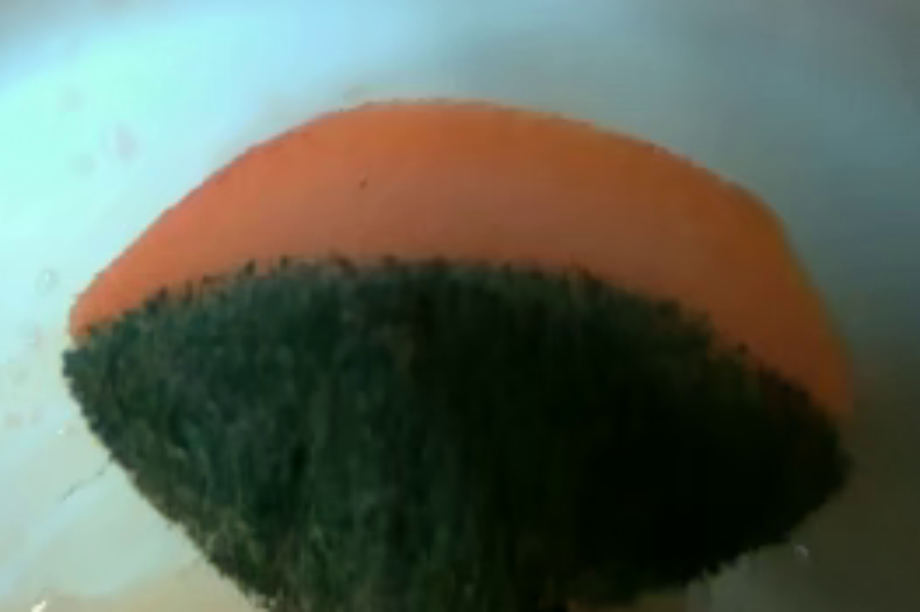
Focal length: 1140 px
Find the true width of the sponge.
(a) 5.2 centimetres (b) 3.0 centimetres
a
Need depth of the sponge from the camera.
(a) 10.9 centimetres (b) 7.5 centimetres
b
